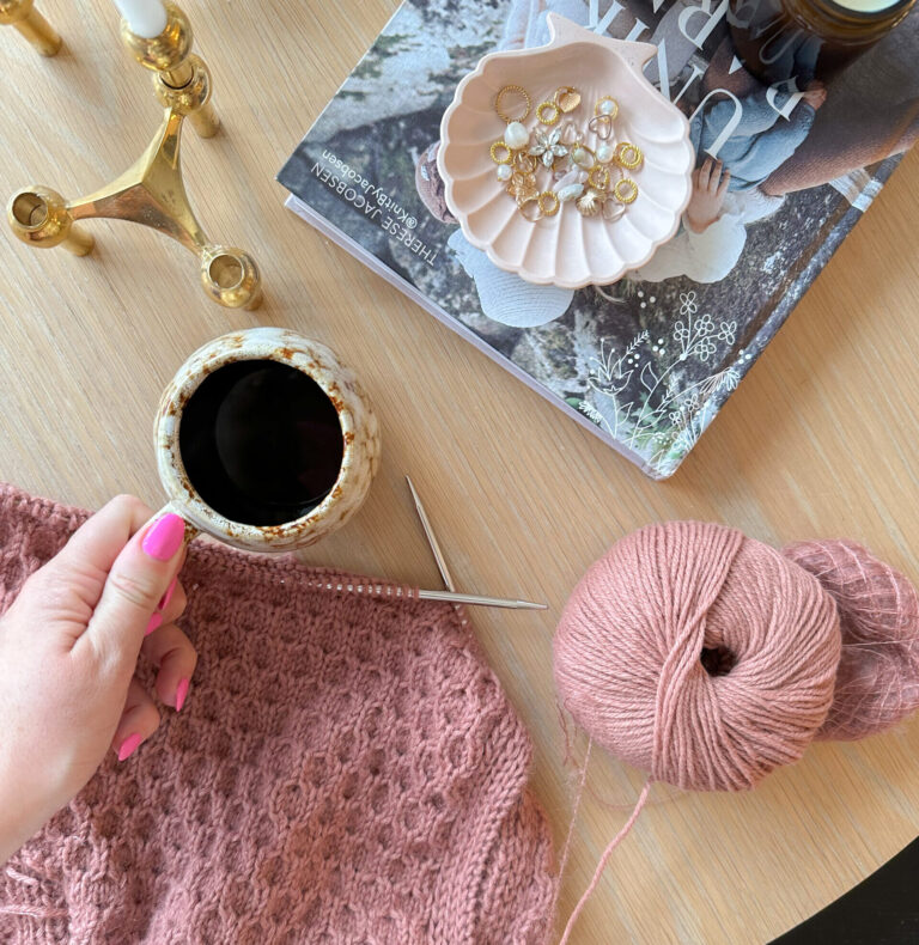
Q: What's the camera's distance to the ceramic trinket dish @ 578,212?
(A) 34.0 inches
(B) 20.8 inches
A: B
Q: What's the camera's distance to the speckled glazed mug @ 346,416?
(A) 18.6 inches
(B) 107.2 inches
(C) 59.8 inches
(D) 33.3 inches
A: A
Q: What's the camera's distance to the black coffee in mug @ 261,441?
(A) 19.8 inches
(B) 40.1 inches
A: A
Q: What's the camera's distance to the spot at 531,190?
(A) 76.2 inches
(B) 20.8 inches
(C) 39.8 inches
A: B
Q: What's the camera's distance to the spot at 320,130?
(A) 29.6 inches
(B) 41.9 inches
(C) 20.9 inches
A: C
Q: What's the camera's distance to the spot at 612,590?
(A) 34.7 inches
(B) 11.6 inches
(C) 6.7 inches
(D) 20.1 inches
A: D
